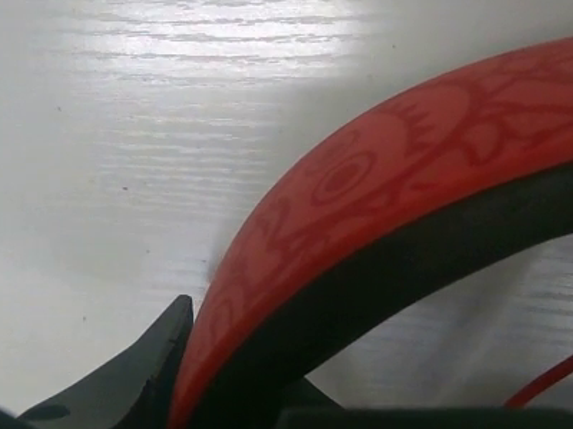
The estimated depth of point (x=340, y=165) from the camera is 0.080 m.
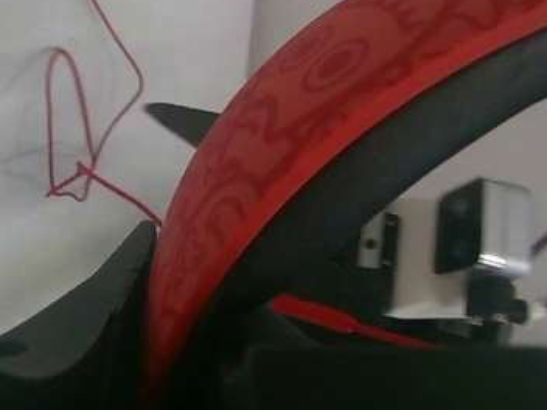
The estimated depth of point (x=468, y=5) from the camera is 0.073 m.
